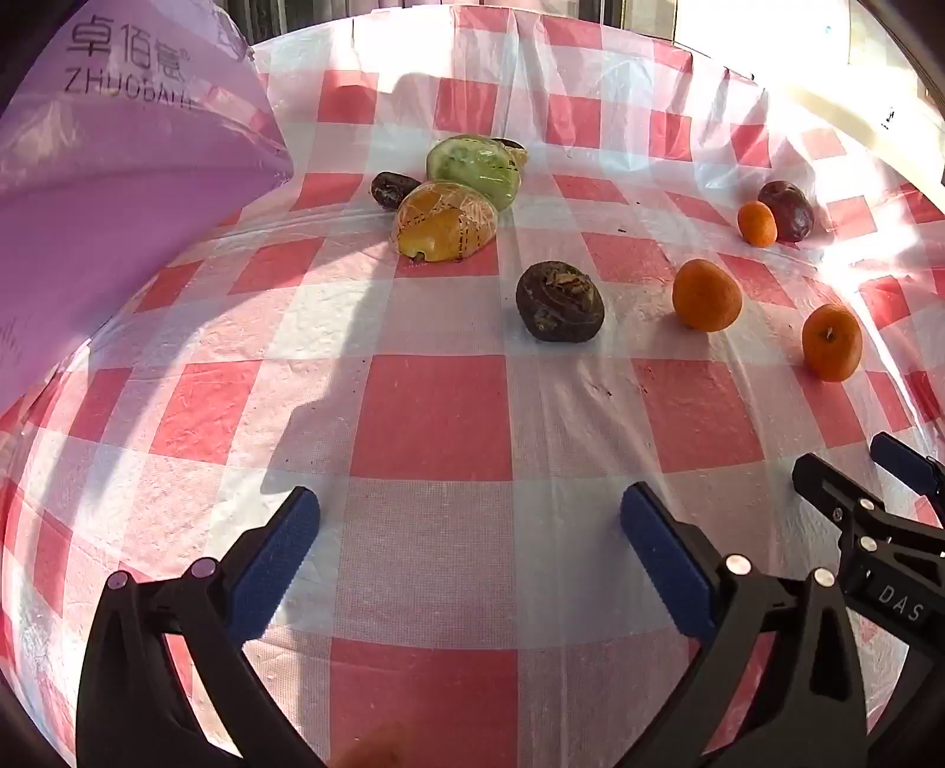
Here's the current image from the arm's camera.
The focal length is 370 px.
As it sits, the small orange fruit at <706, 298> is 0.03 m tall.
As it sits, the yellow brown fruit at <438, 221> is 0.03 m tall.
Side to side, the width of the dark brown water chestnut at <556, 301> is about 0.04 m.
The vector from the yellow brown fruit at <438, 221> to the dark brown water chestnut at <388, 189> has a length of 0.07 m.
